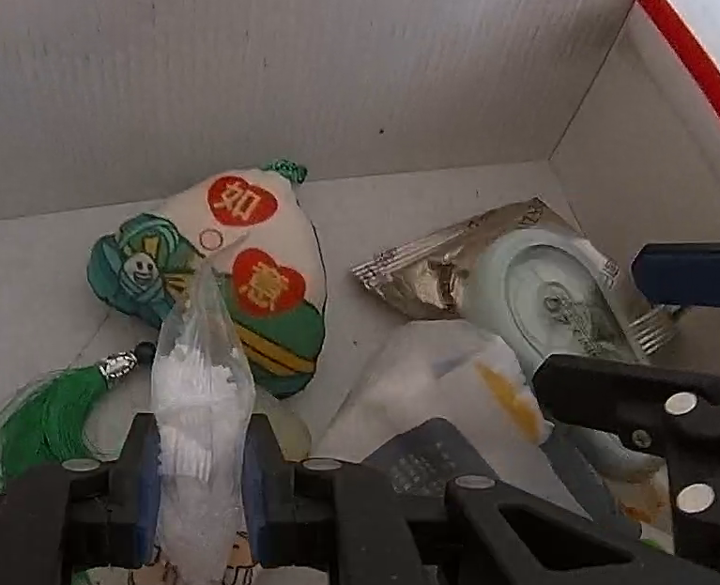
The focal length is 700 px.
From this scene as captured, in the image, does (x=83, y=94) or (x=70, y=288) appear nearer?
(x=83, y=94)

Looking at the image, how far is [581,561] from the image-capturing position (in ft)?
0.276

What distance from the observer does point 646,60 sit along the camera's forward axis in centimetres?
24.4

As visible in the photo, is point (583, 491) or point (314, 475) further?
point (583, 491)

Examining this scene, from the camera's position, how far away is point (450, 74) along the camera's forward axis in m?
0.255

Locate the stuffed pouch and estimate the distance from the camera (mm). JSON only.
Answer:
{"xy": [254, 286], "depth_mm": 210}

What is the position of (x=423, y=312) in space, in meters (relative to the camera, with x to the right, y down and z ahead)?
(0.023, 0.007, 0.249)

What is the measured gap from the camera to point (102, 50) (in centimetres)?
19.8

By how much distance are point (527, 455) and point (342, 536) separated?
0.340ft

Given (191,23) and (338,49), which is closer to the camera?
(191,23)

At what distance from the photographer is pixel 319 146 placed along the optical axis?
0.267 m

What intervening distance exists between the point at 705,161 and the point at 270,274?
15.8 cm

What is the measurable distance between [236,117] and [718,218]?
6.94 inches

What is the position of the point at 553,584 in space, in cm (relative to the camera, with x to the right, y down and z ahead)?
(2.3, 3.2, 7.2)

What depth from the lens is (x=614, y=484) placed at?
19.1 cm

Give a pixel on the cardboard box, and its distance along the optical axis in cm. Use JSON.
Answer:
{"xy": [245, 61], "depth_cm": 22.1}

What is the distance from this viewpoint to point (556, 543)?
0.087 metres

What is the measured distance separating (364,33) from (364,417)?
0.411 ft

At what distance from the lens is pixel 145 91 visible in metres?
0.217
